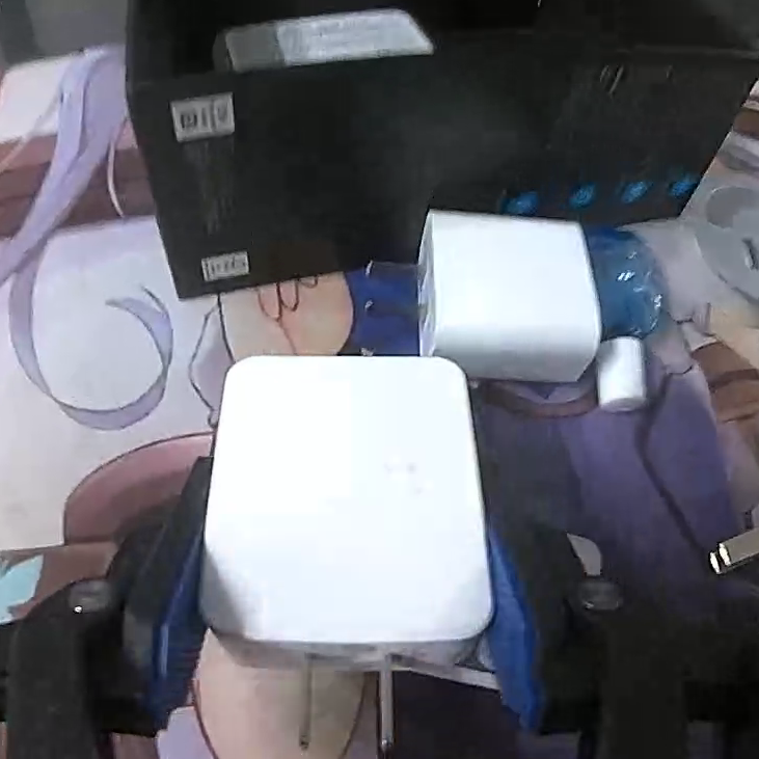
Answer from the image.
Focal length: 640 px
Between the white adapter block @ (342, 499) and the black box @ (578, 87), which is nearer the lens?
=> the white adapter block
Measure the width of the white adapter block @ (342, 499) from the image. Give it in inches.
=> about 1.8 inches
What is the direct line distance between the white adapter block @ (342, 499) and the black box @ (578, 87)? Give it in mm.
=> about 112 millimetres
